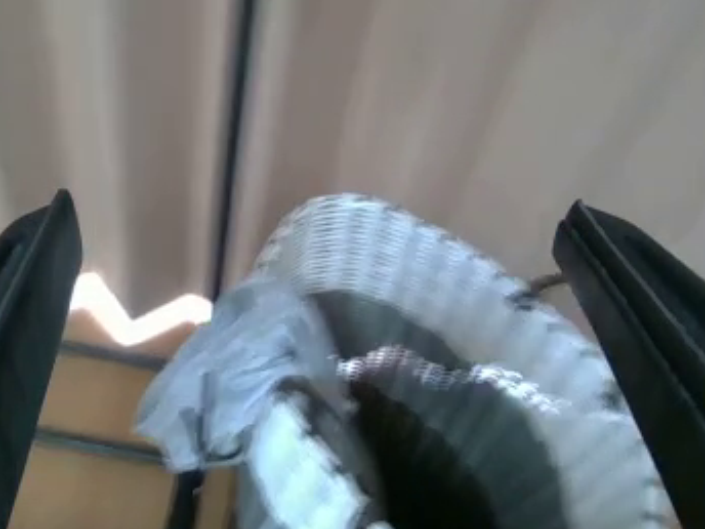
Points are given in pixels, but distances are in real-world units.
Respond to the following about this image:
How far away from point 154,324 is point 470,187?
59.0cm

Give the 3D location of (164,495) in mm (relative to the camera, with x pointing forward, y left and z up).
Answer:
(964, 274, -340)

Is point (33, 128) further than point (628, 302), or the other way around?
point (33, 128)

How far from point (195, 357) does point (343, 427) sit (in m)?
0.145

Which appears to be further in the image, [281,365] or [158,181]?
[158,181]

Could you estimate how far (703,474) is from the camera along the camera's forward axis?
0.130 meters

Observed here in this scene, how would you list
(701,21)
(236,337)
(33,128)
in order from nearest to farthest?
(236,337), (701,21), (33,128)

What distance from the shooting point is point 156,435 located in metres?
0.644

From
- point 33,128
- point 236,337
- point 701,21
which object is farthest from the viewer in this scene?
point 33,128

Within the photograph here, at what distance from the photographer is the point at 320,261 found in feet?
2.811

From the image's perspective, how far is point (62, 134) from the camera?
2.937 feet

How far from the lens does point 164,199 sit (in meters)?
0.957

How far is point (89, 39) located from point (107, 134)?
0.407ft

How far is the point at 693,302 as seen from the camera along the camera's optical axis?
149 millimetres

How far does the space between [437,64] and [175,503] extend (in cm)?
69.3

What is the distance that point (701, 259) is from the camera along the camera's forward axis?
97.7 centimetres

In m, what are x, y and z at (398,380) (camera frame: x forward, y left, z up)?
(0.962, -0.065, -0.164)

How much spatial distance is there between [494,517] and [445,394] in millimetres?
164

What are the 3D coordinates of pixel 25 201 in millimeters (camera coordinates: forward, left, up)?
(952, 486, 93)

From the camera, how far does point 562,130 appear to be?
0.820 meters

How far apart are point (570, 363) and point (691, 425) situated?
2.068 feet

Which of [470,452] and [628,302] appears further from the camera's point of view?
[470,452]

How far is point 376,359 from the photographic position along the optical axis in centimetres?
96.0
